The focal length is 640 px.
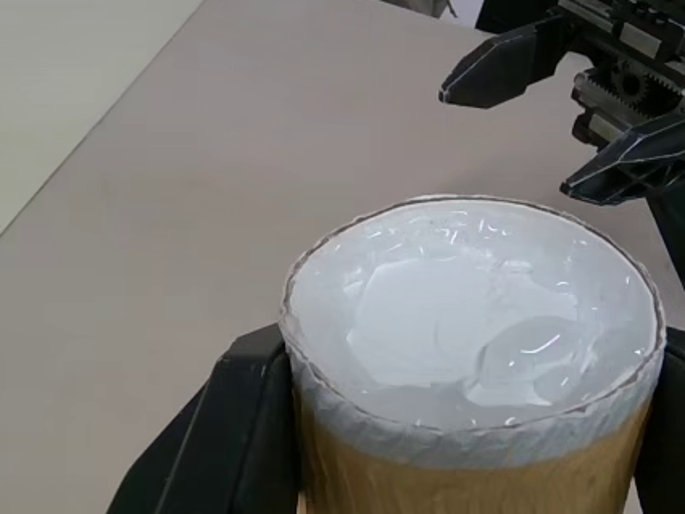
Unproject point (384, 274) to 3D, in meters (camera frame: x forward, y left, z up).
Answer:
(0.090, -0.006, -0.003)

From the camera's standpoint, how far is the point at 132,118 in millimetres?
422

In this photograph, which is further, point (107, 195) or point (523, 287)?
point (107, 195)

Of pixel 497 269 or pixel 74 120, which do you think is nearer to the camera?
pixel 497 269

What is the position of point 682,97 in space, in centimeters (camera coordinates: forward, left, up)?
(24.4, -13.4, 6.4)

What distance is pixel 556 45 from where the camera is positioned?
0.267 metres

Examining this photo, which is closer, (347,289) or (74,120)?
(347,289)

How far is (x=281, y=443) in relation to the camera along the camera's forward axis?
79 mm

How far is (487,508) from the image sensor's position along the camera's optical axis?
69 millimetres

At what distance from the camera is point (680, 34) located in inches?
9.23

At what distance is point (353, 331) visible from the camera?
0.267 ft

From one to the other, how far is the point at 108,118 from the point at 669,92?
12.71 inches

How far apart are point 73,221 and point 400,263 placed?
0.284 metres

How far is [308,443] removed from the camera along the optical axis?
3.20 inches

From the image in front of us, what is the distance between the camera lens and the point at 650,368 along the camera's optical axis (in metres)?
0.072

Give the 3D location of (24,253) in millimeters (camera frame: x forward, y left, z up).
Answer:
(314, 148, 1)

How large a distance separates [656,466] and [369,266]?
0.154ft

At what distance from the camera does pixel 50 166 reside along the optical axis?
1.212 ft

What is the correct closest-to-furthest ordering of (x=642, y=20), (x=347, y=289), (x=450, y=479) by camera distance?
(x=450, y=479) → (x=347, y=289) → (x=642, y=20)

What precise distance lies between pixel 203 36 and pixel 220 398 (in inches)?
19.98

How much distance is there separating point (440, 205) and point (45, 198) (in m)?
0.300

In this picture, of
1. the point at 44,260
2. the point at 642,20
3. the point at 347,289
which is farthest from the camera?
the point at 44,260
